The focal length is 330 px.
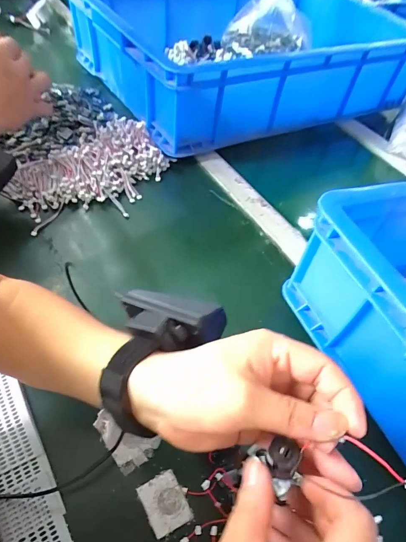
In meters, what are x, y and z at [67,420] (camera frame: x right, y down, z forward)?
(-0.144, 0.159, 0.313)

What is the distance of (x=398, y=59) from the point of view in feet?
2.309

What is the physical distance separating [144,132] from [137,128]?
0.021m

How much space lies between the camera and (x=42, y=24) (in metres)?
0.903

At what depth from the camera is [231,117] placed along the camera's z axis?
64.4 cm

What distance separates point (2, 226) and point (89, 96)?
302 millimetres

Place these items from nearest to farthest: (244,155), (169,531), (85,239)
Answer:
(169,531)
(85,239)
(244,155)

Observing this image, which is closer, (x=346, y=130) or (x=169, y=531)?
(x=169, y=531)

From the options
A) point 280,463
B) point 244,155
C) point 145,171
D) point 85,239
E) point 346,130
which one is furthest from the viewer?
point 346,130

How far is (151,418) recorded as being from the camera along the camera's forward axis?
17.5cm

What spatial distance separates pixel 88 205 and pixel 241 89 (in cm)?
28.8

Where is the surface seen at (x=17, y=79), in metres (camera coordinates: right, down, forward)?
(-0.238, -0.229, 0.483)

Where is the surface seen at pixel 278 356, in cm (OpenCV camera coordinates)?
(4.0, 4.7, 16.8)

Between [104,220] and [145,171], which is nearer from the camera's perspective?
[104,220]

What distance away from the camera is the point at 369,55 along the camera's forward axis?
659mm

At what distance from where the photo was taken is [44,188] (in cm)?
51.6

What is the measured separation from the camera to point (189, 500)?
0.254m

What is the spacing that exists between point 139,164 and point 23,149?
0.191m

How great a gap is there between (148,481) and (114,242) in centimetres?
33.4

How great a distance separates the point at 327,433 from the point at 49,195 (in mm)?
487

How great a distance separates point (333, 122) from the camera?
73.8 cm

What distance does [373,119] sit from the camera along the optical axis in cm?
80.7

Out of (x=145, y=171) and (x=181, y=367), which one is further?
(x=145, y=171)
